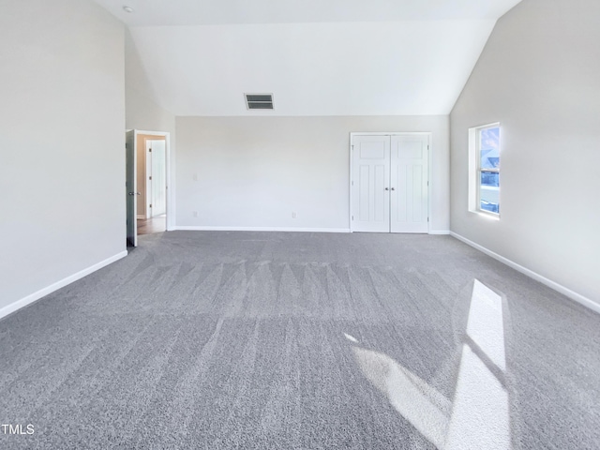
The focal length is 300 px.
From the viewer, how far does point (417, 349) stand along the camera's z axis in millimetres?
2080

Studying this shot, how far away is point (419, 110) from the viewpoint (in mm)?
5988

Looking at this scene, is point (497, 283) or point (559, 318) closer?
point (559, 318)

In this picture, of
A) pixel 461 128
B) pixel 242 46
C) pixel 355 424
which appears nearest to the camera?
pixel 355 424

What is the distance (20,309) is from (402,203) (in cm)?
600

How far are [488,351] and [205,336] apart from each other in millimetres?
2000

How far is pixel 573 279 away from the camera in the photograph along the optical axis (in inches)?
116

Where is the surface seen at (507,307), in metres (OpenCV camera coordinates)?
(1.89, 0.75, 2.73)

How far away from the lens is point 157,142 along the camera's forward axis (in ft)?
27.9

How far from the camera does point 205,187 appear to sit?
6.50 m

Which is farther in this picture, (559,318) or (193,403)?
(559,318)

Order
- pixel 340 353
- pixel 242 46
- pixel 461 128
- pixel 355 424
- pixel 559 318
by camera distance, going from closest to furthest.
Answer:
pixel 355 424 → pixel 340 353 → pixel 559 318 → pixel 242 46 → pixel 461 128

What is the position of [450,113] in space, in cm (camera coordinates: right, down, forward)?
(301, -222, 602)

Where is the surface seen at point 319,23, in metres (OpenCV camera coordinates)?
(0.28, -2.89, 4.31)

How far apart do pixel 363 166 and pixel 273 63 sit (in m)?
2.62

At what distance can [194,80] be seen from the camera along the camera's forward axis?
5.38m

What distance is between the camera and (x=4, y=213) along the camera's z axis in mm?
2543

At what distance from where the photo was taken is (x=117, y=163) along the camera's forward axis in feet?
13.4

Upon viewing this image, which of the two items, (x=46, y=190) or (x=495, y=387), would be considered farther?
(x=46, y=190)

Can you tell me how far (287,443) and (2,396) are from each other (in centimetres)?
155

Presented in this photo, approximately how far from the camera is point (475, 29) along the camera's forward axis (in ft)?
14.2

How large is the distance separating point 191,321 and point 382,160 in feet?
16.5

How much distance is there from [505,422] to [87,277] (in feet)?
13.3
